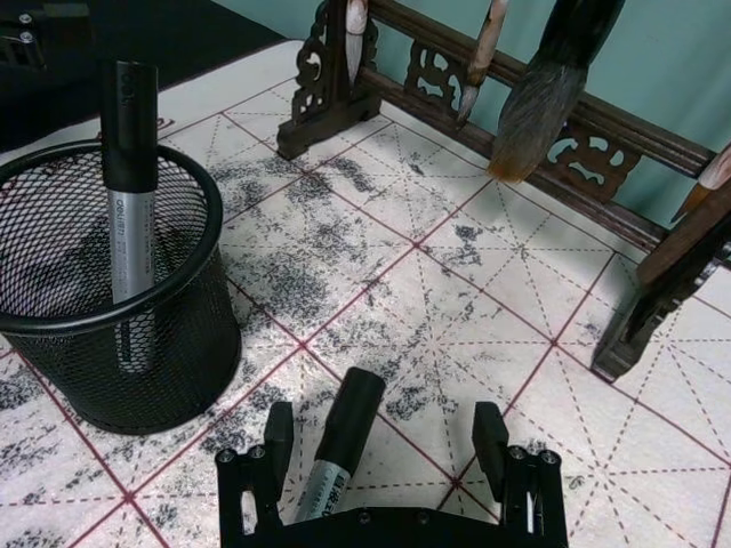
Input: How far away does the pen holder at (173, 341) sit from the point where this was shot?
Output: 6.4 inches.
Input: whats closer to the camera point (589, 33) or the felt mat at (480, 296)
Output: Point (589, 33).
Input: Of point (587, 115) and point (604, 69), which sits deeper in the scene?
Output: Point (604, 69).
Input: How far does the camera sit from point (459, 138)?
Output: 10.8 inches.
Input: Point (447, 472) or point (655, 360): which one is farther away from the camera?
Output: Point (655, 360).
Input: Guess how far point (306, 99) is from the lens.
Output: 12.1 inches.
Input: For the log: distance between the felt mat at (480, 296) and the pen holder at (173, 341)?
Output: 6.8 inches.
